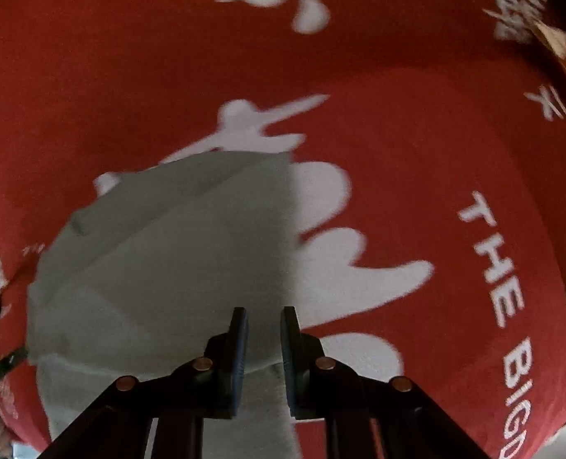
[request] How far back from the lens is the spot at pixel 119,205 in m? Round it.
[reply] 0.27
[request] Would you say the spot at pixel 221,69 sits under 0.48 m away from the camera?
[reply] yes
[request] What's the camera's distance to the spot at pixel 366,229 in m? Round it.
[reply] 0.18
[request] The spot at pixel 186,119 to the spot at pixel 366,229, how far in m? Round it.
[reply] 0.23
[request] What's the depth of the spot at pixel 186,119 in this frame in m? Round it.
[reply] 0.26
